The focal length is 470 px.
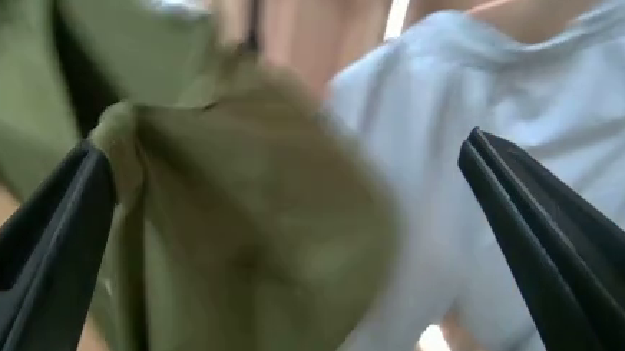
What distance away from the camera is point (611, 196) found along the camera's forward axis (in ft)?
1.795

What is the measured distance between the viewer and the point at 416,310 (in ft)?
2.137

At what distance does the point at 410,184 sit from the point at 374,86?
0.118m

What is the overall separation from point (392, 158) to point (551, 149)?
0.164 metres

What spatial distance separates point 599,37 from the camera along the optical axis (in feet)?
1.405

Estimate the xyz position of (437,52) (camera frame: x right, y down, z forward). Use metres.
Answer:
(0.108, -0.107, 0.414)

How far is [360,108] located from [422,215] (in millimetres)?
151

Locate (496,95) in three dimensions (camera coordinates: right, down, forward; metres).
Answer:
(0.172, -0.076, 0.454)

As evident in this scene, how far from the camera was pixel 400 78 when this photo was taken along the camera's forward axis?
1.433ft

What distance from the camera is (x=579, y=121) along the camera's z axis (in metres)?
0.481

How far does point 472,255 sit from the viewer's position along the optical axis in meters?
0.595

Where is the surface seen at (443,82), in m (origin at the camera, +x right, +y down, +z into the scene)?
(0.116, -0.083, 0.426)

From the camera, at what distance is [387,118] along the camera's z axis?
18.38 inches

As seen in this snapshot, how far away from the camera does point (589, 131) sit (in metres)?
0.491

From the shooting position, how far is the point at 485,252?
23.47 inches

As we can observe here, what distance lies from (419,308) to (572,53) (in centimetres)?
37.1
